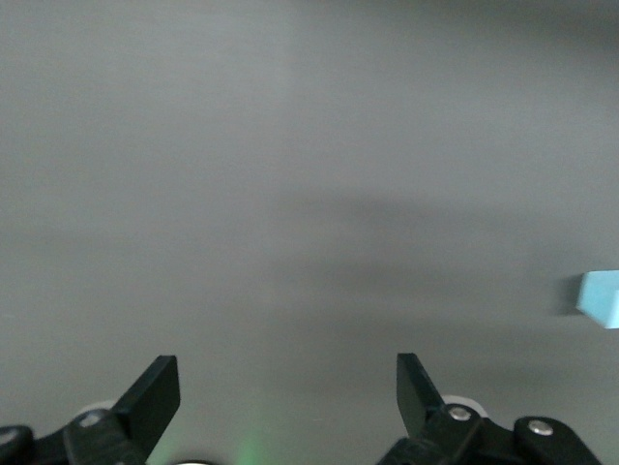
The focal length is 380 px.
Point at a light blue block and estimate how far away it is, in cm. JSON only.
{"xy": [598, 299], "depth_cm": 54.3}
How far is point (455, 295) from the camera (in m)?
0.563
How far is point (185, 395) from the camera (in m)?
0.608
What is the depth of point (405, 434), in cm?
64.6
